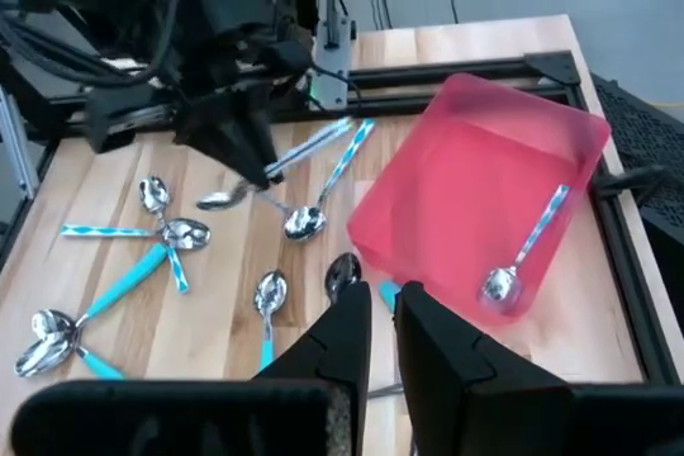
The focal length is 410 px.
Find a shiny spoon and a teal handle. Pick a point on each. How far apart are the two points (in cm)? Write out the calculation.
Shiny spoon: at (305, 222), depth ~ 47.6 cm
Teal handle: at (148, 264), depth ~ 48.5 cm
Difference in the image plane ~ 19.4 cm
Depth difference = 48.5 - 47.6 = 0.9 cm
Total distance = sqrt(difference in the image plane**2 + depth difference**2) = sqrt(19.4**2 + 0.9**2) = 19.4 cm
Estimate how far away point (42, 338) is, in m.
0.446
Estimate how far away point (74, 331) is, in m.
0.457
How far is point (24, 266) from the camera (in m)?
0.519
